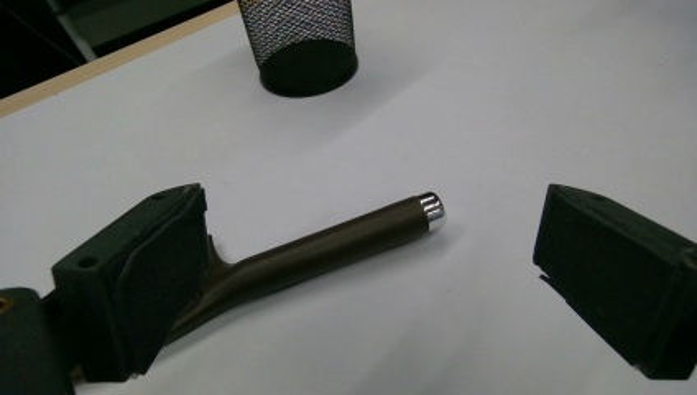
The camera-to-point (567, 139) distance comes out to 0.210 m.
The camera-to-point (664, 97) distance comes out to 0.227 m.
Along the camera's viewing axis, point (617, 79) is 0.245 m out.
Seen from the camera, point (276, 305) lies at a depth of 0.157 m.
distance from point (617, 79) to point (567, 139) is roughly 0.081 m
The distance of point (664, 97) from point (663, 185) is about 0.085 m.
